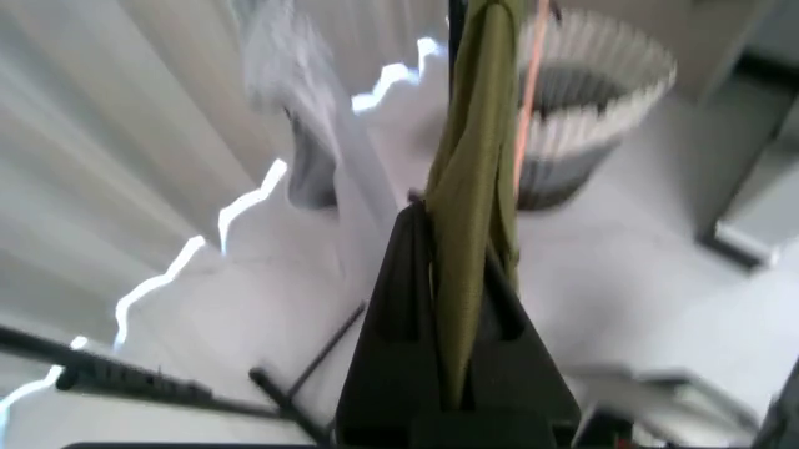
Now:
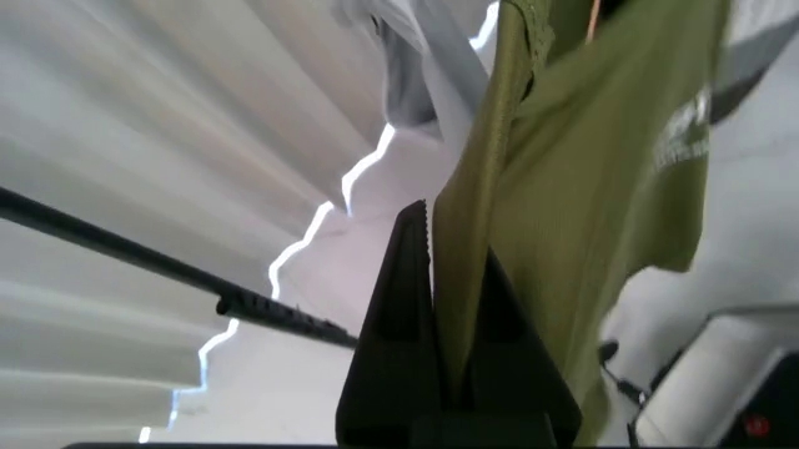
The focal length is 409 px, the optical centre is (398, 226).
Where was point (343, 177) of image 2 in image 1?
[221, 213]
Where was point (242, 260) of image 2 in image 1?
[83, 293]
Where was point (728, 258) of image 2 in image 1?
[560, 325]
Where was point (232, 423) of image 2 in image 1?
out of view
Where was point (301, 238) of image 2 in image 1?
[163, 273]
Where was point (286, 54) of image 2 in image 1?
[175, 80]
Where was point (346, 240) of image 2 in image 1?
[216, 280]
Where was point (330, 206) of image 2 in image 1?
[201, 242]
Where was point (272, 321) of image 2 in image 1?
[129, 391]
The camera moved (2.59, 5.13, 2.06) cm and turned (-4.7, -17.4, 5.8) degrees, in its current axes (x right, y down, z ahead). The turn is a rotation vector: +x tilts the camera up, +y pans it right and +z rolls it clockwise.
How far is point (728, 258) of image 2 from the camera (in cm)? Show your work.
Match in image 1: (560, 325)
Lens distortion: small
Corrected for the turn = (560, 325) rotated by (4.7, 17.4, -5.8) degrees = (735, 279)
Disparity in y = 279 − 258 = 21 px
Pixels from centre = 279 − 226 = 53 px
Depth = (focal length × move down − pixels from centre × move ahead) / disparity = (409 × 5.13 − 53 × 2.06) / 21 = (2098.17 − 109.18) / 21 = 1988.99 / 21 = 94.7 cm
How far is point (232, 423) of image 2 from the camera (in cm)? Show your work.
Match in image 1: out of view, so can't triangulate
Depth by eye ≈ 131.1 cm
